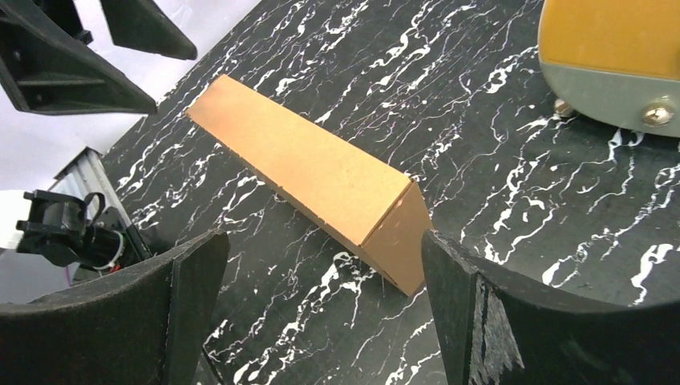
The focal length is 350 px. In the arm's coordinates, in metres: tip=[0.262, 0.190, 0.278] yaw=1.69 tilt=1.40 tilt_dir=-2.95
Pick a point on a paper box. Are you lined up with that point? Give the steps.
Paper box: at (305, 160)
Spot straight below the gripper: (424, 326)
Offset right in the image ~ -0.051 m
Offset up in the image ~ 0.104 m
Image right, in the arm's axes = (cos(yaw), sin(yaw)) = (cos(1.69), sin(1.69)) = (-0.119, 0.993)
Image up, in the arm's axes = (-sin(yaw), cos(yaw)) = (-0.993, -0.119)
Move = offset right * image right + offset up * image up = -0.051 * (-0.119, 0.993) + 0.104 * (-0.993, -0.119) = (-0.097, -0.063) m
Target = tip + move = (0.262, 0.190) + (-0.097, -0.063) = (0.165, 0.127) m
Length of the move = sqrt((-0.097)**2 + (-0.063)**2) = 0.116 m
Lined up (within 0.02 m)? 0.116 >= 0.02, so no
